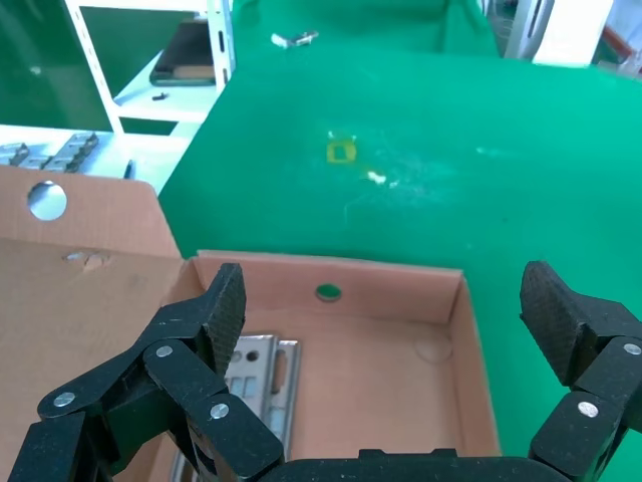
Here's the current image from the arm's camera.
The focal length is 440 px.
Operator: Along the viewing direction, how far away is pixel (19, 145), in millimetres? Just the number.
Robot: 639
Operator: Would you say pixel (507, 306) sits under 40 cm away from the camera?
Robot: Yes.
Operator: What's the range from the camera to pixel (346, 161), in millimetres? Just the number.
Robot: 444
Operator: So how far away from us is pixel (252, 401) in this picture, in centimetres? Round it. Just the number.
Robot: 26
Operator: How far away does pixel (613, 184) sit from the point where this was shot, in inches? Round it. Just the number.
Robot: 17
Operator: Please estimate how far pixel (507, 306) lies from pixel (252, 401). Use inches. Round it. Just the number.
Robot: 8
